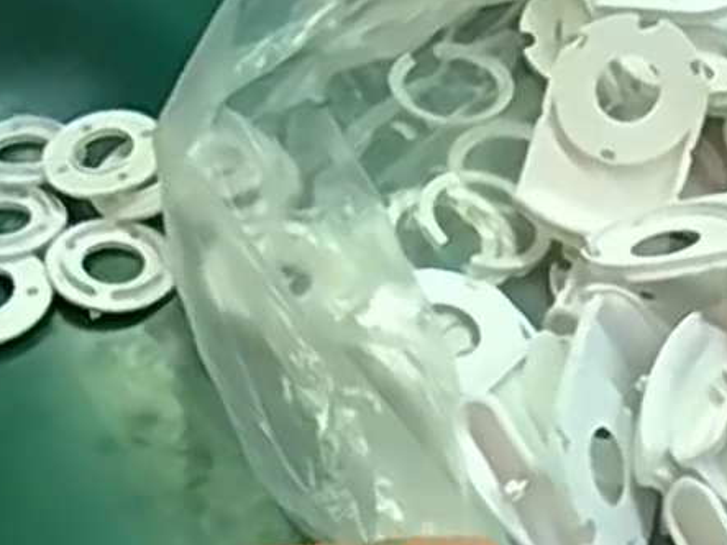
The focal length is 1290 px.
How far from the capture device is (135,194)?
0.476 meters

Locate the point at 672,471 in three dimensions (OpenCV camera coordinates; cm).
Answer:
(9.0, 5.8, 37.1)

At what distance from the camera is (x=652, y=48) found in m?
0.454

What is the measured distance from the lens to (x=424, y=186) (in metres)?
0.489

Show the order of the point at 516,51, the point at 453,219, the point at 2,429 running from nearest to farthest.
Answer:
the point at 2,429, the point at 453,219, the point at 516,51

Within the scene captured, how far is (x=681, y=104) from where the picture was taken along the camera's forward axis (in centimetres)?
44.6

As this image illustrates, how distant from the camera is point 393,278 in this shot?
437 millimetres

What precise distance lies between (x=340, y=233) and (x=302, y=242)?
14 mm

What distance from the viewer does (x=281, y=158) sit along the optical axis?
0.496 m

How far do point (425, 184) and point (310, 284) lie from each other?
71mm

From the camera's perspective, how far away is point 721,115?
1.499ft

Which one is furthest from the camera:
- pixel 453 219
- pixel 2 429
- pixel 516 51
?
pixel 516 51

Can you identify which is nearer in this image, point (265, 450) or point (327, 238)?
point (265, 450)

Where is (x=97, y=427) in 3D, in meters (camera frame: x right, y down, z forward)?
(-0.085, 0.050, 0.421)

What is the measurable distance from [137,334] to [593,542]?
0.174 meters

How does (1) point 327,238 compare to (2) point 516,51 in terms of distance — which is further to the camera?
(2) point 516,51

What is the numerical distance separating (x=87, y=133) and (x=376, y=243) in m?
0.125

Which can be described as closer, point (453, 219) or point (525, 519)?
point (525, 519)

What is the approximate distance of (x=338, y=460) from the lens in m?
0.335

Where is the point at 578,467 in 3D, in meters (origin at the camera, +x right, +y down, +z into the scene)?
(0.061, 0.055, 0.364)

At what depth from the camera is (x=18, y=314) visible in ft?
1.463

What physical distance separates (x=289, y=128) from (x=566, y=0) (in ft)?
0.459

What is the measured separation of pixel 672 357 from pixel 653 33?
13.0 cm
